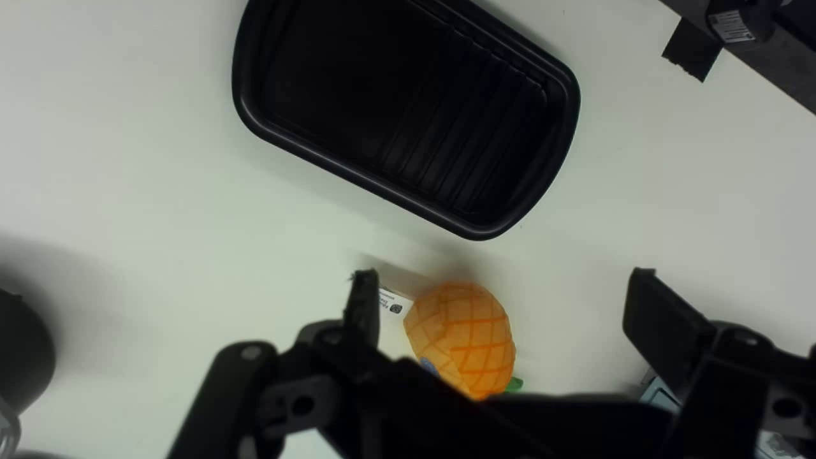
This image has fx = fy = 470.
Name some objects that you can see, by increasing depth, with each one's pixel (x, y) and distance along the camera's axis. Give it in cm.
- orange pineapple plush toy: [459, 332]; 34.6 cm
- black plastic tray: [440, 110]; 36.6 cm

